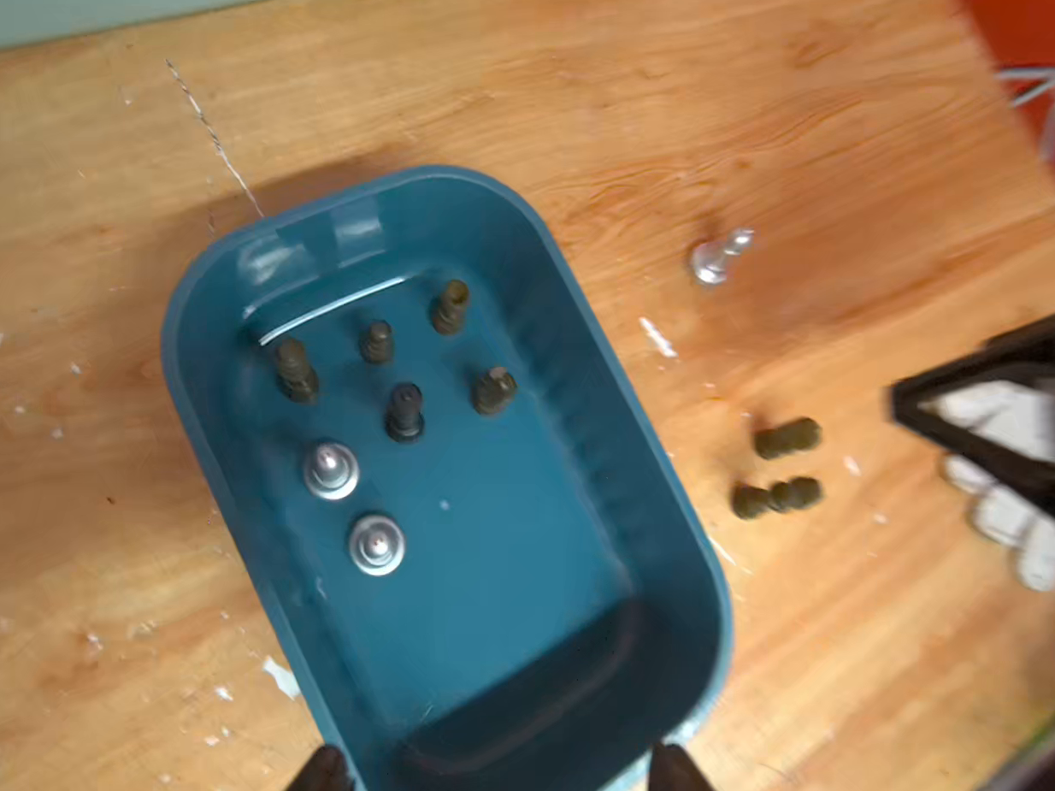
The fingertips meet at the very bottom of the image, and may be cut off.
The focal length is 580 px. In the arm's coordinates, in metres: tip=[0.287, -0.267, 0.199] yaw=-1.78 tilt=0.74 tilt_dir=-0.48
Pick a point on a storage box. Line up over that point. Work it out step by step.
Storage box: at (503, 571)
Spot straight below the gripper: (395, 657)
Offset right in the image ~ 0.051 m
Offset up in the image ~ 0.037 m
Image right, in the arm's axes = (cos(yaw), sin(yaw)) = (cos(-1.78), sin(-1.78)) = (-0.208, -0.978)
Image up, in the arm's axes = (-sin(yaw), cos(yaw)) = (0.978, -0.208)
Move = offset right * image right + offset up * image up = 0.051 * (-0.208, -0.978) + 0.037 * (0.978, -0.208) = (0.026, -0.058) m
New position = tip + move = (0.287, -0.267) + (0.026, -0.058) = (0.313, -0.325) m
Length of the move = sqrt(0.026**2 + (-0.058)**2) = 0.064 m
Lined up before the move (within 0.02 m)? 0.064 >= 0.02, so no
